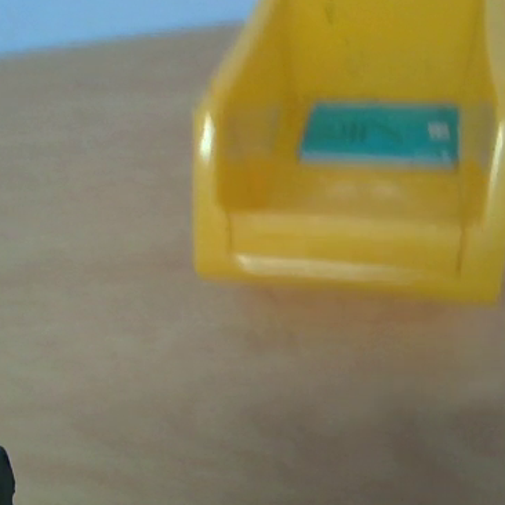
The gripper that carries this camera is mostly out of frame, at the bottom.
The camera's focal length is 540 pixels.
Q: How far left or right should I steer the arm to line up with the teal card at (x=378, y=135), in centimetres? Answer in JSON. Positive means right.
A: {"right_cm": 6.6}
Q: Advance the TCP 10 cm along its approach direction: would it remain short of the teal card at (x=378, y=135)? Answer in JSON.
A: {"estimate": true}
